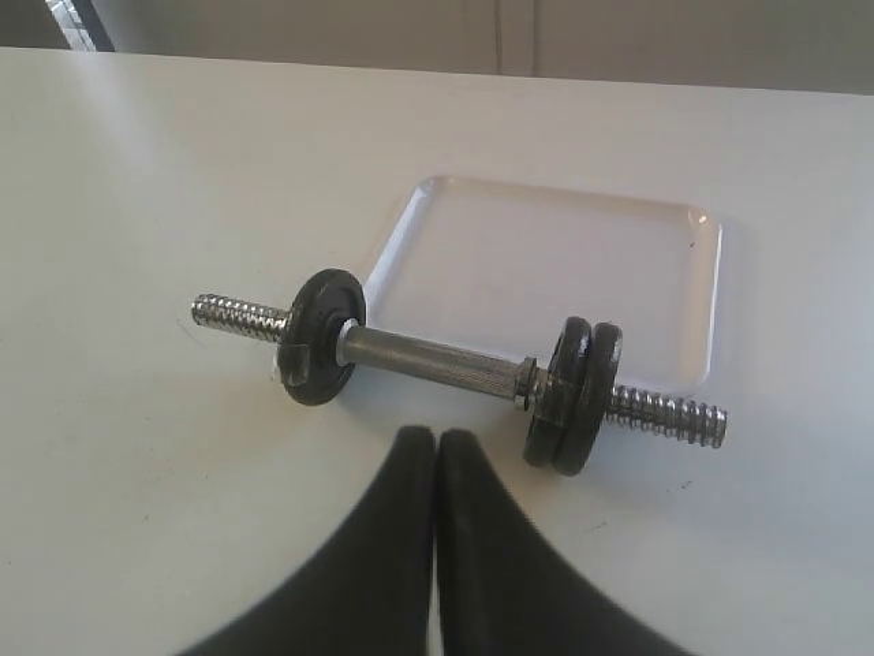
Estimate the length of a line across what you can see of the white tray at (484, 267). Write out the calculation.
Real size: about 25.8 cm
Edge pixels: (391, 236), (714, 307)
Size in pixels = sqrt((714 - 391)^2 + (307 - 236)^2) = 331 px
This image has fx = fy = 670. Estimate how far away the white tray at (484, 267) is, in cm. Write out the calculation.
Depth = focal length * real size / size in pixels = 670 * 25.8 / 331 = 52.2 cm
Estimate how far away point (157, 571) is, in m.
0.409
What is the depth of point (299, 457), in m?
0.448
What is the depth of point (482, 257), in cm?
55.0
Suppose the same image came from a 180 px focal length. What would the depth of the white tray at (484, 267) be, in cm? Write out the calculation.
Depth = focal length * real size / size in pixels = 180 * 25.8 / 331 = 14.0 cm
